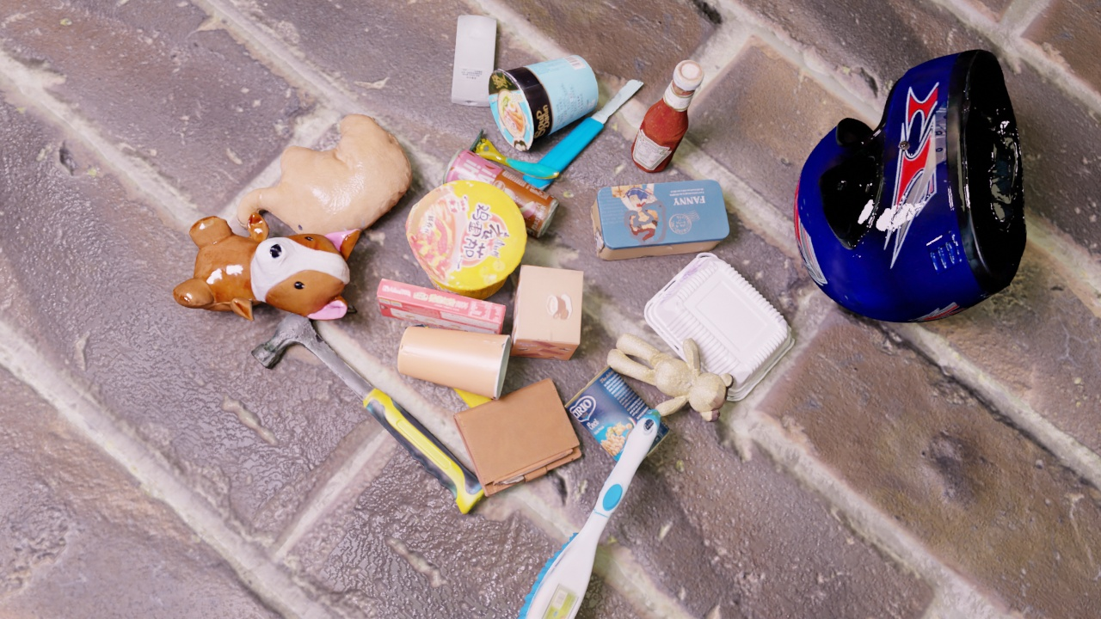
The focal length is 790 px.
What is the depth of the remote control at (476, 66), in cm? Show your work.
Opposite edges: (478, 15), (470, 106)
True size parallel to the image plane ≈ 12.6 cm
Apparent size = √((478 - 470)² + (106 - 15)²) = 91 px
Distance from the camera = focal length · true size / apparent size = 790 · 12.6 / 91 = 109.4 cm
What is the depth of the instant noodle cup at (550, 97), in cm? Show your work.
Opposite edges: (491, 112), (598, 92)
True size parallel to the image plane ≈ 14.5 cm
Apparent size = √((598 - 491)² + (112 - 92)²) = 109 px
Distance from the camera = focal length · true size / apparent size = 790 · 14.5 / 109 = 105.1 cm
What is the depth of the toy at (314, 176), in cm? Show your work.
Opposite edges: (239, 224), (397, 139)
True size parallel to the image plane ≈ 22.5 cm
Apparent size = √((397 - 239)² + (224 - 139)²) = 179 px
Distance from the camera = focal length · true size / apparent size = 790 · 22.5 / 179 = 99.3 cm
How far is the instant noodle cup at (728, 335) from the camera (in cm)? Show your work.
Opposite edges: (672, 278), (768, 371)
True size parallel to the image plane ≈ 17.2 cm
Apparent size = √((768 - 672)² + (371 - 278)²) = 134 px
Distance from the camera = focal length · true size / apparent size = 790 · 17.2 / 134 = 101.4 cm
